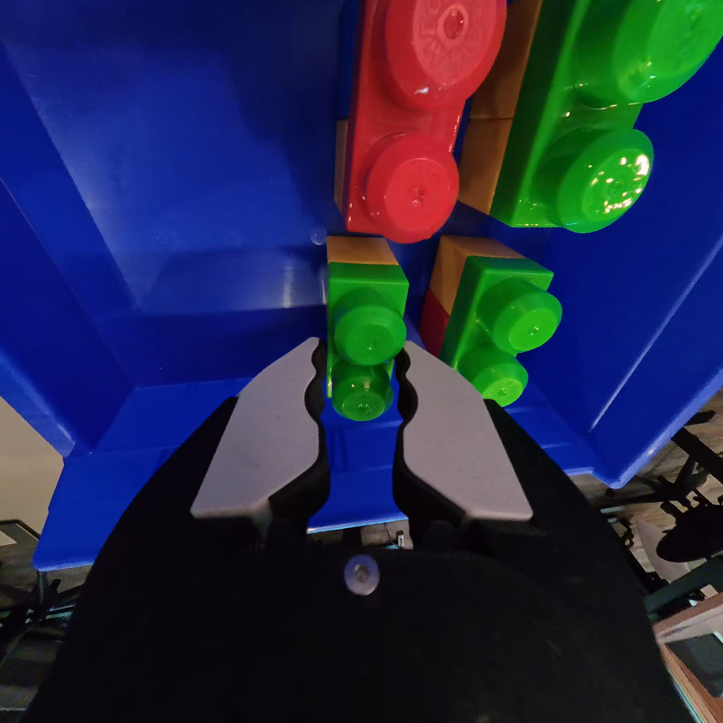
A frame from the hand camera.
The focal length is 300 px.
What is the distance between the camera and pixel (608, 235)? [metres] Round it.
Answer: 0.14
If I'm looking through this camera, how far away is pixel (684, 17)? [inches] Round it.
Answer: 3
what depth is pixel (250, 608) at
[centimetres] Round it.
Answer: 5
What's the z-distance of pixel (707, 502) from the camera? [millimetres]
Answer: 1796
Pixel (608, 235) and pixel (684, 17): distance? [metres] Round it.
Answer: 0.09
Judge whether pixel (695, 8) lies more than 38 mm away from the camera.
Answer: yes
